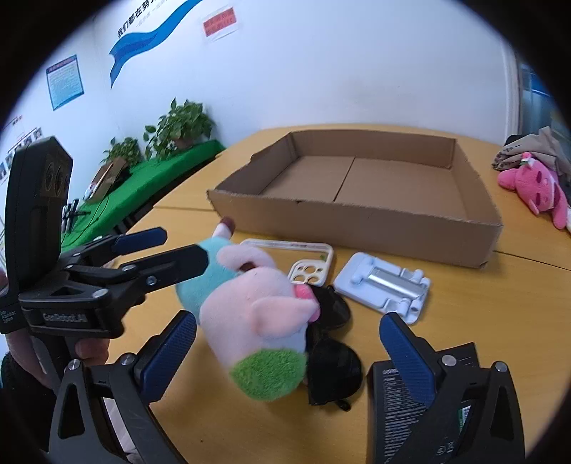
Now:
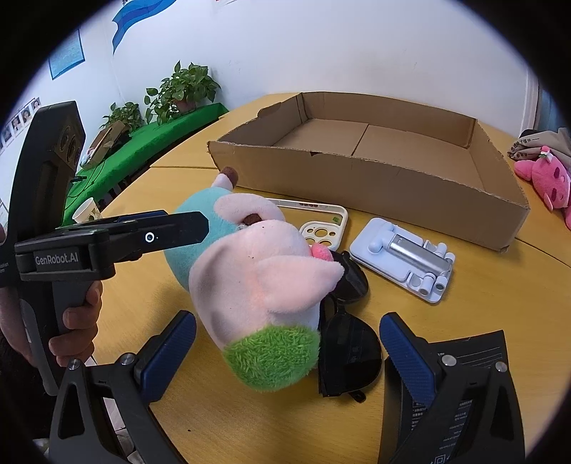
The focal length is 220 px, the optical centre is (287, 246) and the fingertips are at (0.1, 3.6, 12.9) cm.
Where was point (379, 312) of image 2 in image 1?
[362, 334]
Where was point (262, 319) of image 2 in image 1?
[258, 344]
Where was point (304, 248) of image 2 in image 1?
[289, 290]
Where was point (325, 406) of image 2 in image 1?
[316, 415]
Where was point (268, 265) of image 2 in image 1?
[261, 303]
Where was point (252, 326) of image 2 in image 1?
[250, 349]
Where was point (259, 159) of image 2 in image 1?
[253, 207]
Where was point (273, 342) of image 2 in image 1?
[266, 361]
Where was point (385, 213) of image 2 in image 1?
[367, 247]
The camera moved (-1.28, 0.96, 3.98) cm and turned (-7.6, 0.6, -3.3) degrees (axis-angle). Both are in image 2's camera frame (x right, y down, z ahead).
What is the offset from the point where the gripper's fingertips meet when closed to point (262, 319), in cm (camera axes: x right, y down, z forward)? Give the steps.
Same point in image 1: (258, 344)
Lens distortion: too large to triangulate
Depth by eye ≈ 11.2 cm
Right of the camera ≈ -1.3 cm
Down from the camera ≈ 3.9 cm
From the fingertips = (right, down, depth) - fingertips = (-1.3, 3.9, 11.2) - (0.1, 3.6, 12.9) = (-1.4, 0.3, -1.7) cm
Between the fingers? yes
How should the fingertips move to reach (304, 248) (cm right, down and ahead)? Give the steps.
Same point in image 1: (289, 290)
Lens distortion: small
Without the rotation = (289, 290) rotated by (7.6, -0.6, 3.3) degrees = (285, 260)
Disparity in x = 285 - 304 = -19 px
Pixels from centre = 285 - 287 = -2 px
Depth = (focal length · move right - pixels from centre · move ahead) / disparity = (220 · (-1.28) - (-2) · 3.98) / (-19) = (-281.6 - (-7.96)) / (-19) = -273.64 / (-19) = 14.4 cm
Right of the camera = (x - centre x) · depth / focal length = (304 - 287) · 14.4 / 220 = 1.1 cm
Down from the camera = (y - centre y) · depth / focal length = (248 - 246) · 14.4 / 220 = 0.1 cm
From the fingertips = (right, down, depth) - fingertips = (1.1, 0.1, 14.4) - (0.1, 3.6, 12.9) = (1.0, -3.5, 1.5) cm
Between the fingers? no
